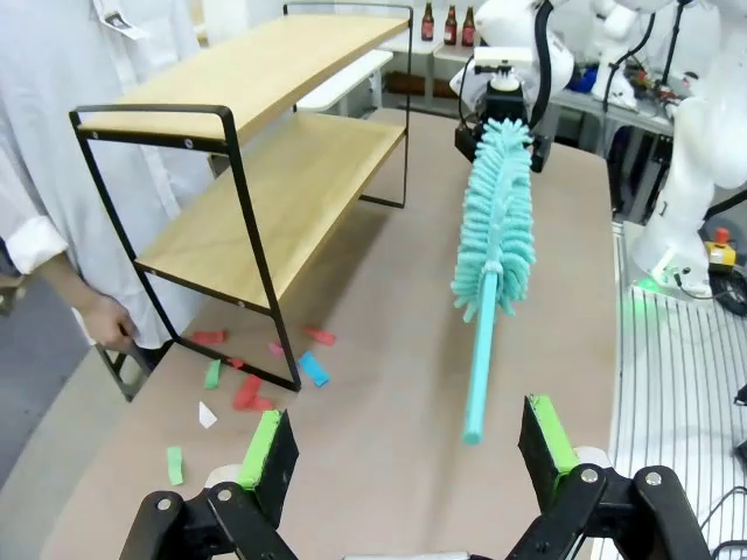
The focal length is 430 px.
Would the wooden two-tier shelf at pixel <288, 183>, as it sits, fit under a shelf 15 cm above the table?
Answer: No
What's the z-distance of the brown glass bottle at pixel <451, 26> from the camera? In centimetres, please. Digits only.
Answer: 176.6
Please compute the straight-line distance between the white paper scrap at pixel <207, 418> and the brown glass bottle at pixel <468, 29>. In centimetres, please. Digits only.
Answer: 204.9
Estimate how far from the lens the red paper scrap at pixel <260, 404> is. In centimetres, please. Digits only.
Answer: 50.0
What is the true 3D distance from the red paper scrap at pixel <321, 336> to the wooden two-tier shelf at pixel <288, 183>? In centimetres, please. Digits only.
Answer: 20.9
